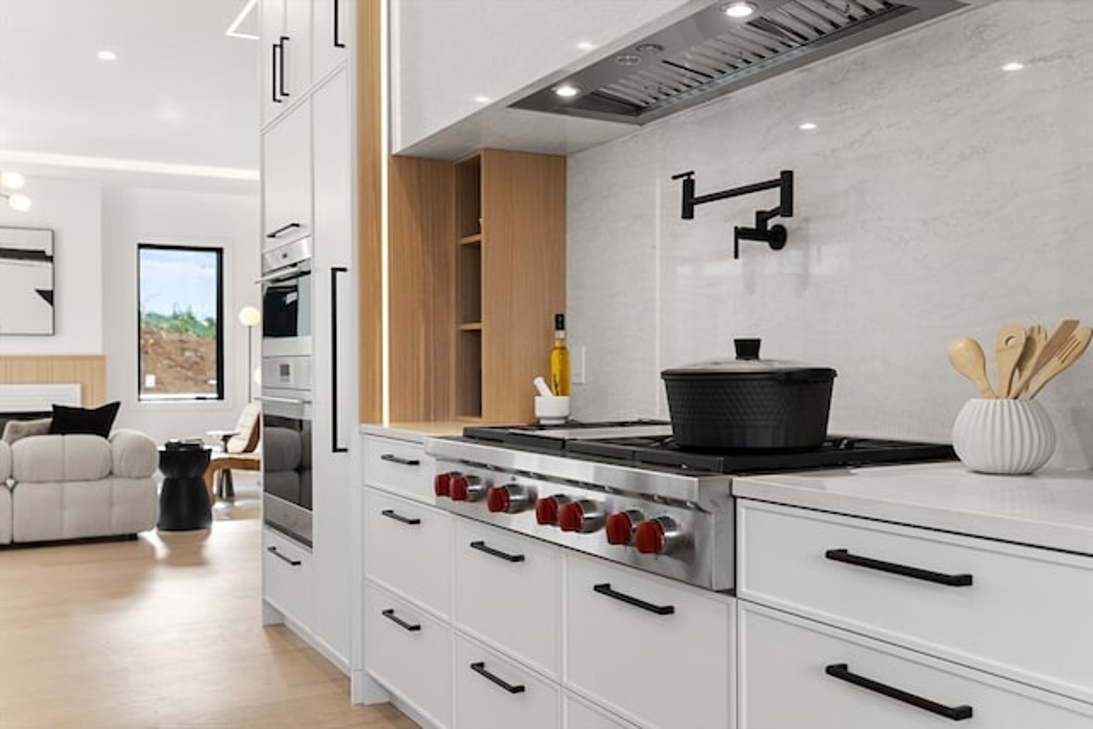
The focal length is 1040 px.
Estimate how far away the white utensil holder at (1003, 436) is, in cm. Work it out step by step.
Edge pixels: (951, 436), (1056, 436)
Physical size ≈ 16.7 cm
Size in pixels = 1056 − 951 = 105 px
Depth = focal length × physical size / size in pixels = 1040 × 16.7 / 105 = 165.4 cm
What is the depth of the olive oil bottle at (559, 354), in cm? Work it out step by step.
Edge pixels: (560, 313), (559, 396)
Physical size ≈ 26.0 cm
Size in pixels = √((560 − 559)² + (396 − 313)²) = 83 px
Depth = focal length × physical size / size in pixels = 1040 × 26.0 / 83 = 325.8 cm
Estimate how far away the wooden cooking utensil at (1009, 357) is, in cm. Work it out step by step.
Edge pixels: (1016, 324), (998, 397)
Physical size ≈ 12.3 cm
Size in pixels = √((1016 − 998)² + (397 − 324)²) = 75 px
Depth = focal length × physical size / size in pixels = 1040 × 12.3 / 75 = 170.6 cm
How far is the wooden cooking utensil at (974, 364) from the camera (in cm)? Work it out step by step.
Edge pixels: (962, 337), (982, 397)
Physical size ≈ 10.8 cm
Size in pixels = √((982 − 962)² + (397 − 337)²) = 63 px
Depth = focal length × physical size / size in pixels = 1040 × 10.8 / 63 = 178.3 cm
